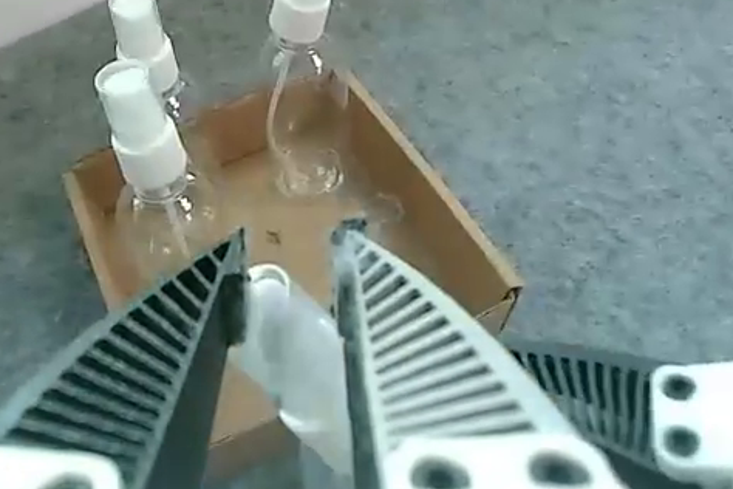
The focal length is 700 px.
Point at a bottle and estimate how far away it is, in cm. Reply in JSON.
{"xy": [302, 42], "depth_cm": 29.1}
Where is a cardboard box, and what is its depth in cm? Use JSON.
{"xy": [436, 235], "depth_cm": 32.4}
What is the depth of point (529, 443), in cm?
7.6
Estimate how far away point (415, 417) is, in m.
0.083
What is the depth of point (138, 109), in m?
0.226
